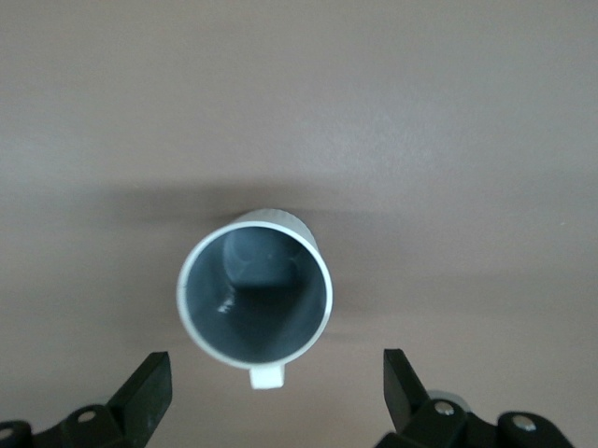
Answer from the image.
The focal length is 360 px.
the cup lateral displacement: 2.4 cm left
